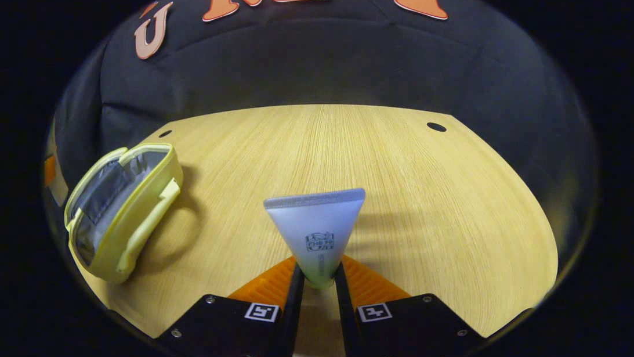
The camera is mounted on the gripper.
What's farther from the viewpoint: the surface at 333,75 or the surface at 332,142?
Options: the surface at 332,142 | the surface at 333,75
the surface at 333,75

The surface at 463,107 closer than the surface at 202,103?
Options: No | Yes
Yes

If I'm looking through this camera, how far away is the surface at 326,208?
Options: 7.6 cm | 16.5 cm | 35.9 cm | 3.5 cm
7.6 cm

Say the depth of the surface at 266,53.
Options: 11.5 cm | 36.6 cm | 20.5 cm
36.6 cm

